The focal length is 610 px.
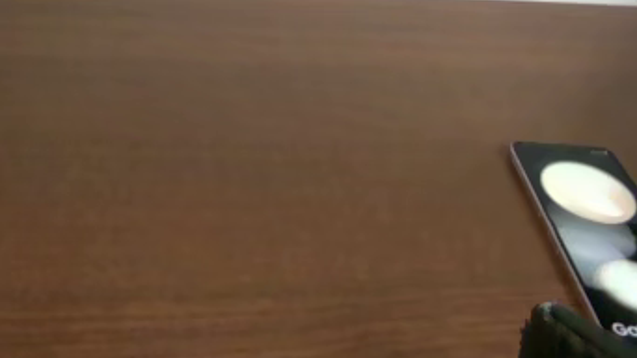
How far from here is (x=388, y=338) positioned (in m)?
0.31

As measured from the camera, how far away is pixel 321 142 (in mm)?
422

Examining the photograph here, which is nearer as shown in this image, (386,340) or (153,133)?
(386,340)

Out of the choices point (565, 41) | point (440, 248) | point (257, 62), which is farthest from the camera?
point (565, 41)

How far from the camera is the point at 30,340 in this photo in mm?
275

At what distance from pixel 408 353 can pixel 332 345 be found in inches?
1.44

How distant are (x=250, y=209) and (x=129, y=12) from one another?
0.28m

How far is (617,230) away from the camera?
0.38 m

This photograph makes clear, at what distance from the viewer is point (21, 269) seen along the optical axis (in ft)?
0.99

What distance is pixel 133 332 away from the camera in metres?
0.29

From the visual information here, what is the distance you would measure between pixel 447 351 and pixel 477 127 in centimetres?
20.1

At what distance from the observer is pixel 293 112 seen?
44.3 cm

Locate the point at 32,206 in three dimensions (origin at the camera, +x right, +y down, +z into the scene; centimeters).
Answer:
(-16.6, 1.6, 33.7)

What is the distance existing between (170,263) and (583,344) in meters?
0.26

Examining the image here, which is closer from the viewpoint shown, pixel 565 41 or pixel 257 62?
pixel 257 62

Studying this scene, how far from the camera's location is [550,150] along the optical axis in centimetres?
44.0

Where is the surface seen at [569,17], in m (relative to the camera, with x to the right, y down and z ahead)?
(0.256, -0.167, 0.639)

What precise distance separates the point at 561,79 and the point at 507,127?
0.352ft

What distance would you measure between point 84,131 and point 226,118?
9.9cm

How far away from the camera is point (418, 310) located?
12.75 inches

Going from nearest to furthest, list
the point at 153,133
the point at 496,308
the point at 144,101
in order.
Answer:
the point at 496,308 < the point at 153,133 < the point at 144,101

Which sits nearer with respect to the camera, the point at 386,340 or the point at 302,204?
the point at 386,340

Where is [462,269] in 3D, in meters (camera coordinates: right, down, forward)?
(0.078, 0.049, 0.350)
